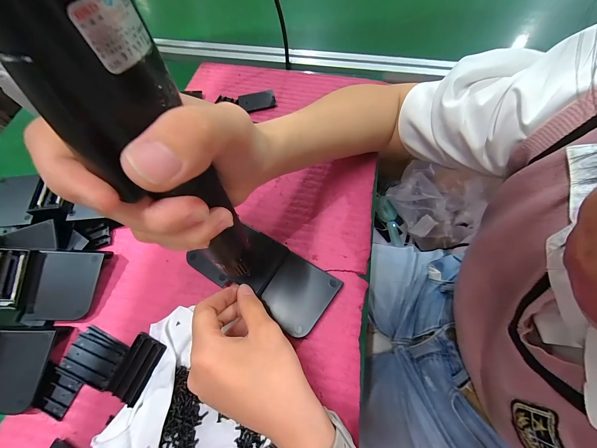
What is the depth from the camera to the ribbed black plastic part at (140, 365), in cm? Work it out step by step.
Edge pixels: (153, 338), (118, 398)
Real size across the line of sight ≈ 6.8 cm
Apparent size = √((153 − 118)² + (398 − 338)²) = 69 px
Focal length ≈ 250 px
Distance from the camera = focal length × real size / apparent size = 250 × 6.8 / 69 = 24.6 cm
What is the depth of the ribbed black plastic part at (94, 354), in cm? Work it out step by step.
Edge pixels: (71, 343), (115, 370)
Real size across the line of sight ≈ 5.1 cm
Apparent size = √((115 − 71)² + (370 − 343)²) = 52 px
Distance from the camera = focal length × real size / apparent size = 250 × 5.1 / 52 = 24.5 cm
